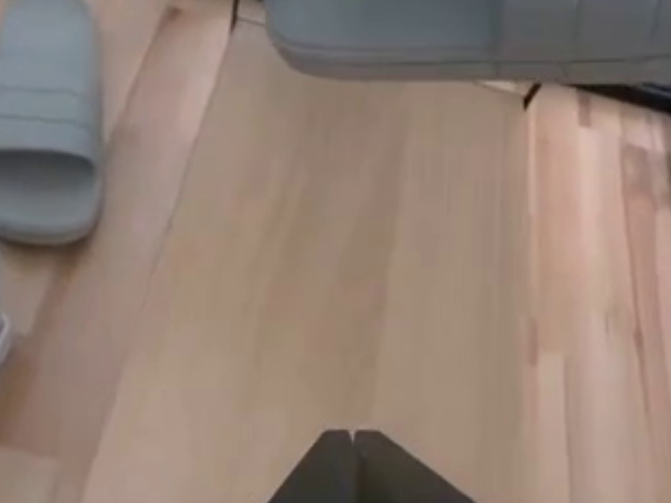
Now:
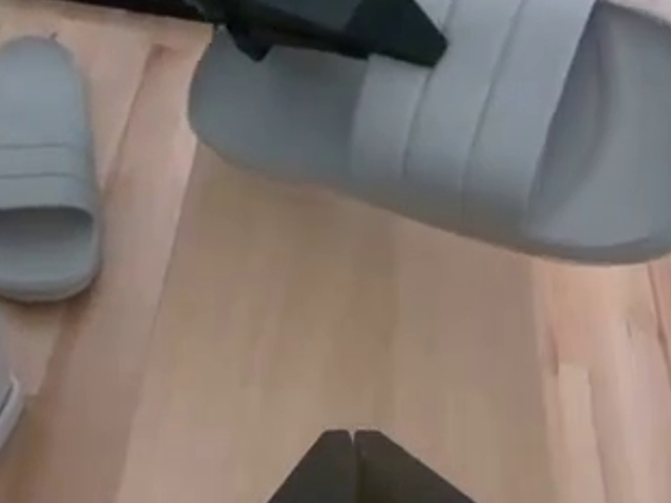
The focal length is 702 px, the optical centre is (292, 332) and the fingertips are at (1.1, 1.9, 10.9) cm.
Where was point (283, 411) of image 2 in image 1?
[267, 378]
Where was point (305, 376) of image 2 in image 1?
[291, 343]
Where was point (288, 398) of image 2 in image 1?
[273, 365]
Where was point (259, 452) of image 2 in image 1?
[243, 417]
